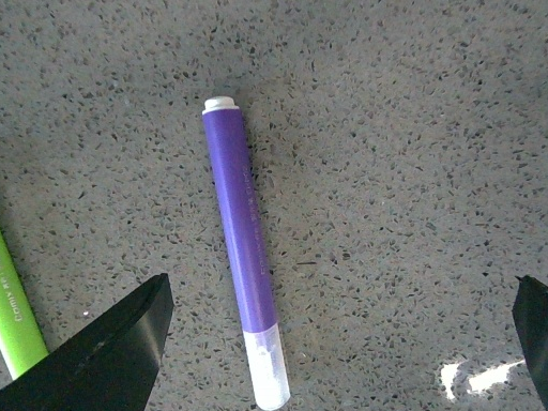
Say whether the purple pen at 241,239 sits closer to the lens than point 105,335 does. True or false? False.
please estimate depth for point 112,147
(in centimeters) 18.4
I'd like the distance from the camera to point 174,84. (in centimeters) 18.0
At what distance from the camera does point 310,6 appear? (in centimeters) 17.3
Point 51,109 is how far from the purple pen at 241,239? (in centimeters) 9.8
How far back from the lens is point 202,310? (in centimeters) 18.9
